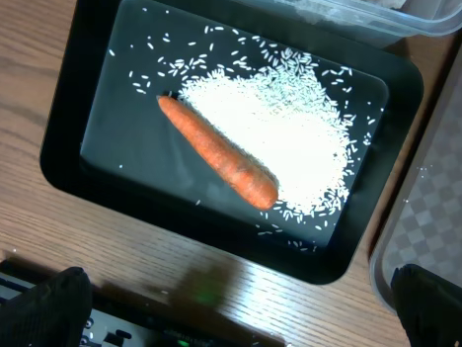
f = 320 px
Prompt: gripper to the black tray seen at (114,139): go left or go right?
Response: Left, no doubt.

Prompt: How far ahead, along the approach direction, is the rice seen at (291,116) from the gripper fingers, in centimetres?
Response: The rice seen at (291,116) is 20.0 cm ahead.

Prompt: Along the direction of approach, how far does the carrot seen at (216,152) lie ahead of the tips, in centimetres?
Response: Approximately 17.9 cm.

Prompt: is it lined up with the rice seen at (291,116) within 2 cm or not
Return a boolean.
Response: false

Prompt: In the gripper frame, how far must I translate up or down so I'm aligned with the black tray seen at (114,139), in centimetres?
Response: The gripper should go 3.4 cm down.

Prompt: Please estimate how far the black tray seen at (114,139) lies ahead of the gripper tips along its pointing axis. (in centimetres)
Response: Approx. 20.9 cm.

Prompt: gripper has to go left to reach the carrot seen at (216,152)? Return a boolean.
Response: true

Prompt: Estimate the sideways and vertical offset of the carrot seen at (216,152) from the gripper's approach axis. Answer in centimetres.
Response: Shift 1.8 cm left and 3.4 cm down.

